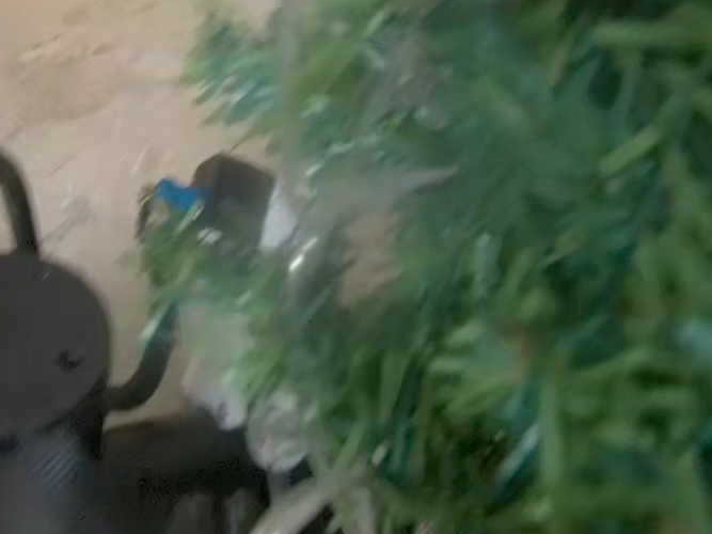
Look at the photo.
Is it the surface at (8, 121) or the surface at (18, 172) that's closer to the camera?
Answer:
The surface at (18, 172).
Is the surface at (106, 165) further away from the camera than the surface at (12, 42)? (yes/no)
Answer:
No.
How far is the surface at (8, 121) away from the surface at (12, 42)?
Answer:
4.2 in.
I'd like to know the distance between the surface at (18, 172) and the surface at (106, 165).
Answer:
11.1 in.
